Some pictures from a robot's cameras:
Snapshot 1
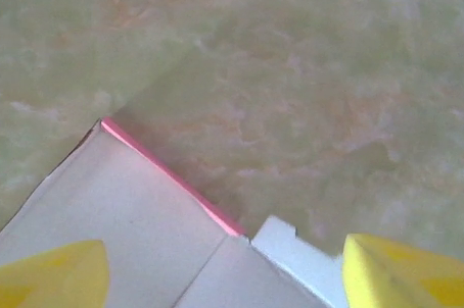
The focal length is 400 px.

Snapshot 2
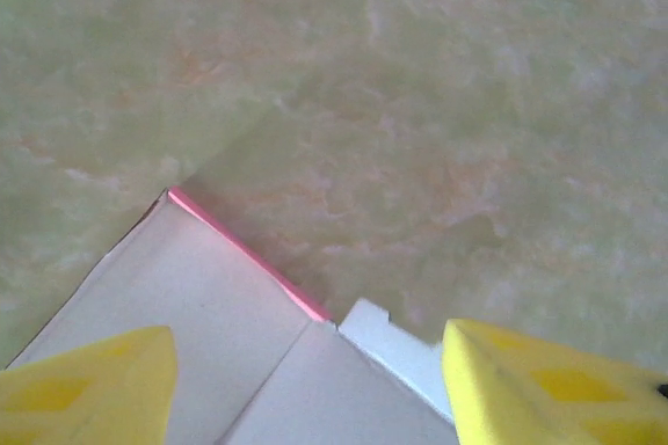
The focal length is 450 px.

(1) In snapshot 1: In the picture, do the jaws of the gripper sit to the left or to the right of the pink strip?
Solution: right
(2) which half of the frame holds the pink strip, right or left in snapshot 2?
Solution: left
